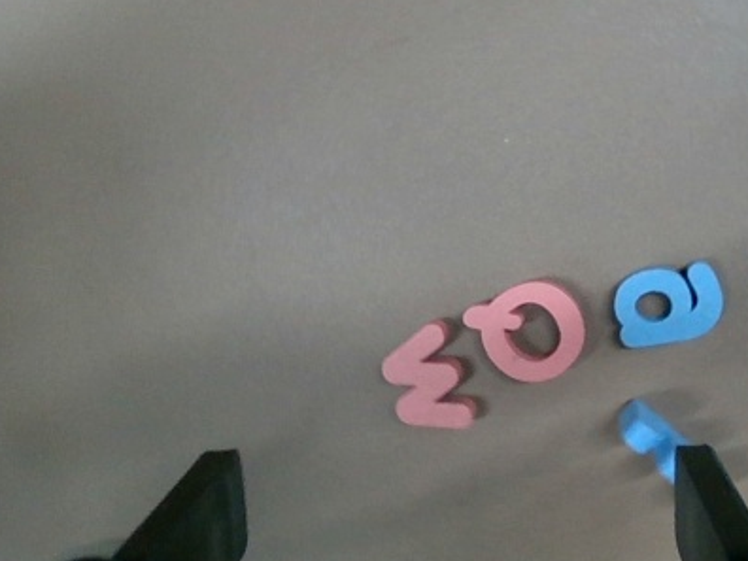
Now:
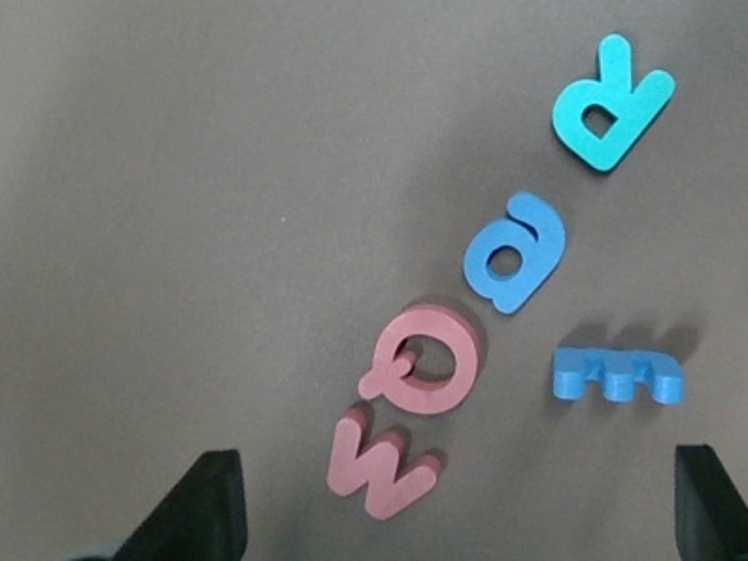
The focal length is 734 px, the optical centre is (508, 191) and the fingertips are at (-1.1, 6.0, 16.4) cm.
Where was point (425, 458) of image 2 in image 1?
[469, 401]
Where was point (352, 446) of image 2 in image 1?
[424, 350]
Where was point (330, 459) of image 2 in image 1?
[399, 346]
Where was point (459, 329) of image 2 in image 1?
[579, 328]
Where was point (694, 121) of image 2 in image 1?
out of view
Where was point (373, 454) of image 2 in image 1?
[435, 368]
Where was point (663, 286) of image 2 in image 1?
out of view
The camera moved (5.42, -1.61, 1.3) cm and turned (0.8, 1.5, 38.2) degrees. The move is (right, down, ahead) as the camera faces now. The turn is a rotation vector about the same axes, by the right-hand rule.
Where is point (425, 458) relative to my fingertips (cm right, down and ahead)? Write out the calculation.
Same point in image 1: (469, 401)
Lens distortion: small
With the camera's turn undone = (469, 401) rotated by (-0.8, -1.5, -38.2) degrees = (593, 396)
Parallax in x = 593 - 425 = 168 px
Pixels from centre = 593 - 508 = 85 px
Depth = (focal length * move right - pixels from centre * move ahead) / parallax = (734 * 5.42 - 85 * 1.3) / 168 = (3978.28 - 110.5) / 168 = 3867.78 / 168 = 23.0 cm
Right of the camera = (x - centre x) * depth / focal length = (425 - 508) * 23.0 / 734 = -2.6 cm
Down from the camera = (y - centre y) * depth / focal length = (458 - 191) * 23.0 / 734 = 8.4 cm
From the fingertips = (right, down, depth) - fingertips = (-2.6, 8.4, 23.0) - (-1.1, 6.0, 16.4) = (-1.5, 2.4, 6.6) cm
Between the fingers? no
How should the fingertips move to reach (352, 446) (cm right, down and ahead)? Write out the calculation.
Same point in image 1: (424, 350)
Lens distortion: small
With the camera's turn undone = (424, 350) rotated by (-0.8, -1.5, -38.2) degrees = (526, 384)
Parallax in x = 526 - 352 = 174 px
Pixels from centre = 526 - 508 = 18 px
Depth = (focal length * move right - pixels from centre * move ahead) / parallax = (734 * 5.42 - 18 * 1.3) / 174 = (3978.28 - 23.4) / 174 = 3954.88 / 174 = 22.7 cm
Right of the camera = (x - centre x) * depth / focal length = (352 - 508) * 22.7 / 734 = -4.8 cm
Down from the camera = (y - centre y) * depth / focal length = (446 - 191) * 22.7 / 734 = 7.9 cm
From the fingertips = (right, down, depth) - fingertips = (-4.8, 7.9, 22.7) - (-1.1, 6.0, 16.4) = (-3.7, 1.9, 6.3) cm
Between the fingers? no
